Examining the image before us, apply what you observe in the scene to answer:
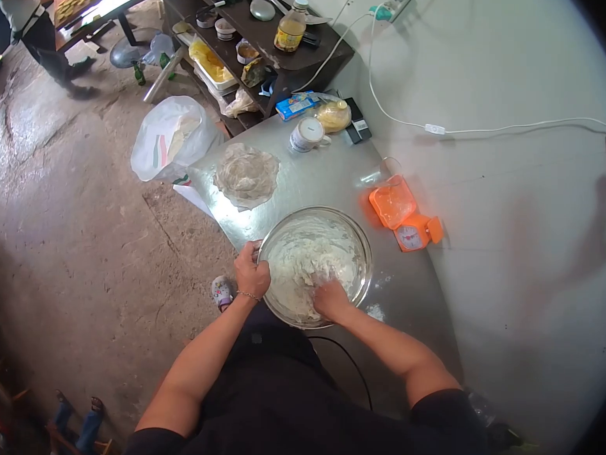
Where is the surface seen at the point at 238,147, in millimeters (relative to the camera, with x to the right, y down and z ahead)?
(-190, -243, 680)

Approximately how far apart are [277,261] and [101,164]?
141.8 centimetres

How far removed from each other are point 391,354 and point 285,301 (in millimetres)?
333

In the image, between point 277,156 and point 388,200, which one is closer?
point 277,156

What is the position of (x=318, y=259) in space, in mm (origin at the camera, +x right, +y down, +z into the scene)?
(42, 86, 653)

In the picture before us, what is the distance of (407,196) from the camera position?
82.6cm

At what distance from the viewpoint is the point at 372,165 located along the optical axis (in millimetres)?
830

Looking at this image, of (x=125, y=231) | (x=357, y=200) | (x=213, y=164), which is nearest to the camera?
(x=213, y=164)

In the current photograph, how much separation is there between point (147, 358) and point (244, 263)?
1398 millimetres

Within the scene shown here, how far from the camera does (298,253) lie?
0.721 m

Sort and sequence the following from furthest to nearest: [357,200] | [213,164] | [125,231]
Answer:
1. [125,231]
2. [357,200]
3. [213,164]

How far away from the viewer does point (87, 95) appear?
1.059m

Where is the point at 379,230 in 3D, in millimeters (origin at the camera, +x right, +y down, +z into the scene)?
(275, 11, 837)

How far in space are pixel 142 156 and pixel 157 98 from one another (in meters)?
0.907

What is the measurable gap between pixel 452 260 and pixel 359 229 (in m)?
0.484

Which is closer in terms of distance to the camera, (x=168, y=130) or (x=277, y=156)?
(x=277, y=156)

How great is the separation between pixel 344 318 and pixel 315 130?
0.510 meters

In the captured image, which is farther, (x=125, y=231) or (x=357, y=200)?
(x=125, y=231)

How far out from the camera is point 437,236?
71.9cm

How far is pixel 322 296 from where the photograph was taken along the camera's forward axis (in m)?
0.602

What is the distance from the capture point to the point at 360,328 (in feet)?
1.669

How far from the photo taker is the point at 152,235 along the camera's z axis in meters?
1.251

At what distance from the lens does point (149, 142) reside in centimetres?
73.0
